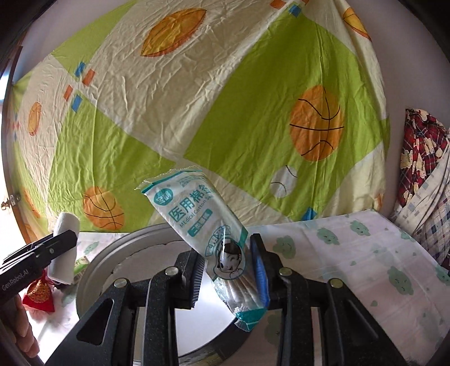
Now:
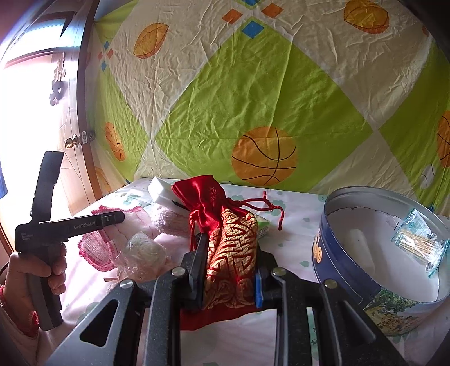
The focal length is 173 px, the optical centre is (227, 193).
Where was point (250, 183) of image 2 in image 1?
[106, 229]
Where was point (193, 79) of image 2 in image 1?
[54, 156]
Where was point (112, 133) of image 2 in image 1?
[28, 196]
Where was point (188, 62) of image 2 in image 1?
[50, 141]
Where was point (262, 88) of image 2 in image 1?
[84, 156]
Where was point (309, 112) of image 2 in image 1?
[112, 167]
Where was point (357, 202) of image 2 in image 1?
[166, 237]
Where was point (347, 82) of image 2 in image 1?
[135, 126]
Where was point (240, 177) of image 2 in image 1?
[97, 226]
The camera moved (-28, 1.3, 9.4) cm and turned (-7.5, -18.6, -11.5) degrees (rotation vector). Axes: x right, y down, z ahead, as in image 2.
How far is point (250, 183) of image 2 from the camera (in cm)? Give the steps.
In image 1: (106, 229)
Lens distortion: too large to triangulate
Depth by eye: about 42.5 cm
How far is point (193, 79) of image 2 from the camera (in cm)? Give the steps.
In image 1: (54, 156)
Lens distortion: too large to triangulate
Depth by eye: about 33.1 cm
